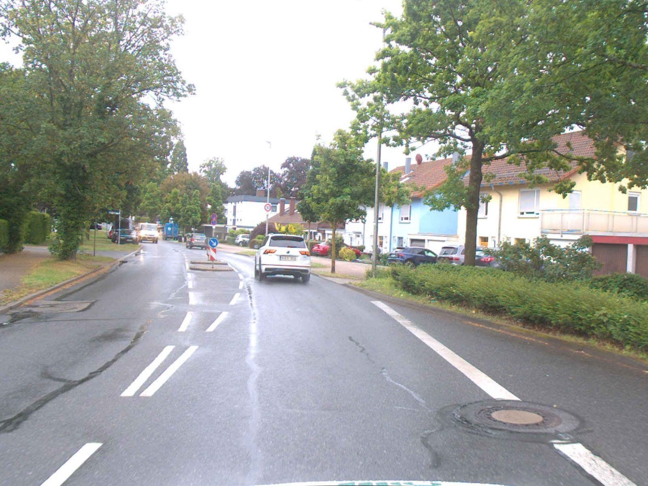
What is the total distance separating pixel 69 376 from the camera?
737cm

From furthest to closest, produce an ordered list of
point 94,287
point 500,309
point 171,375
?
1. point 94,287
2. point 500,309
3. point 171,375

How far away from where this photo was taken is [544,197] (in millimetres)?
35209

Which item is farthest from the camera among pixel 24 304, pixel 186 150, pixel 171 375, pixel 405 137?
pixel 186 150

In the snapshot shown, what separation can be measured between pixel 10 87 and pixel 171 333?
841 inches

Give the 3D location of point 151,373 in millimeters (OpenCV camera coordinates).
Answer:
(-1957, 1412, 7562)

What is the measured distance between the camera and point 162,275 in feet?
84.1

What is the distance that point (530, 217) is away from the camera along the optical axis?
119 ft

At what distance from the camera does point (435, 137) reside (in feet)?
68.6

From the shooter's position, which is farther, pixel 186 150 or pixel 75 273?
pixel 186 150

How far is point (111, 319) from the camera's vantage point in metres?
12.5

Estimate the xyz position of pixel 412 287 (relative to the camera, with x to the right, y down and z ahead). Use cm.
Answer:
(231, 111, 1694)

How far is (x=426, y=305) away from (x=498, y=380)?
23.2 feet

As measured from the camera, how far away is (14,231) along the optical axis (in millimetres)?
34949

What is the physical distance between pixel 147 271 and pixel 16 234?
36.0 ft

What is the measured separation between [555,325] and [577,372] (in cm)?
316

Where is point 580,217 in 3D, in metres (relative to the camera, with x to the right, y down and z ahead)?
(12.43, -1.19, 31.11)

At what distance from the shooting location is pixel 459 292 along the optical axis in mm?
13950

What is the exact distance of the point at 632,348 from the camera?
345 inches

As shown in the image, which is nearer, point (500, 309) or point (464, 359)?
point (464, 359)

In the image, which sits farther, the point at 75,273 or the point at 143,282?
the point at 75,273

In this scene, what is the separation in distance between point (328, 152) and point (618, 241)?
13.7 metres

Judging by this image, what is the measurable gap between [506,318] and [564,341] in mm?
2072
